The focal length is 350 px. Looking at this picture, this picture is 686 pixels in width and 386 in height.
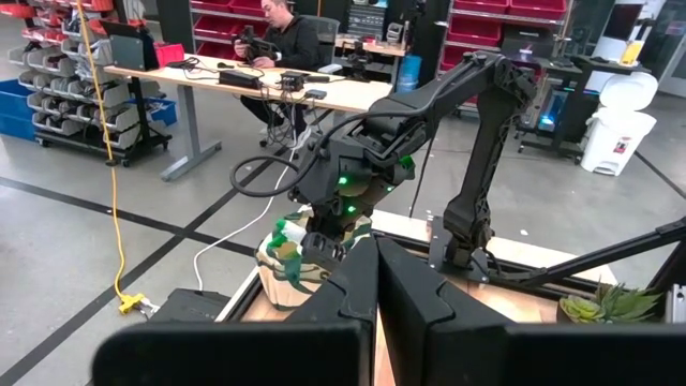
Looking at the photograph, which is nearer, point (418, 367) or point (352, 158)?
point (418, 367)

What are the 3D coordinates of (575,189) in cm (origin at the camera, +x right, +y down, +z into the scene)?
(208.4, -6.6, 313.0)

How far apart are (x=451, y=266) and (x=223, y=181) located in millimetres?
2266

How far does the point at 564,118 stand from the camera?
360.2cm

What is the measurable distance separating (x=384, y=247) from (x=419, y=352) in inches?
1.43

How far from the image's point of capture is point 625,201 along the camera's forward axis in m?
3.031

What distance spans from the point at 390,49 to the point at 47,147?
3.618m

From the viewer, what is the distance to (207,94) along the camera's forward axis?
14.671 ft

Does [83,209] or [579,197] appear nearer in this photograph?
[83,209]

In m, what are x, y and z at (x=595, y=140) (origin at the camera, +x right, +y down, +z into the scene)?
(2.446, -0.544, 3.367)

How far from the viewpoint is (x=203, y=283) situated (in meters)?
1.777

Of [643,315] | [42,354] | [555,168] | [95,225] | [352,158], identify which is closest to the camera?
[352,158]

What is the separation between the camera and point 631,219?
9.073 ft

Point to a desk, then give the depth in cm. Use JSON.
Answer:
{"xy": [268, 80], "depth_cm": 218.1}

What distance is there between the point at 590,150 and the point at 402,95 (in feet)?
12.484

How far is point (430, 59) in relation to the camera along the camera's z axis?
14.304 ft

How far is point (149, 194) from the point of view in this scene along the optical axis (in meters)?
2.429

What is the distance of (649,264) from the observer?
7.009 feet
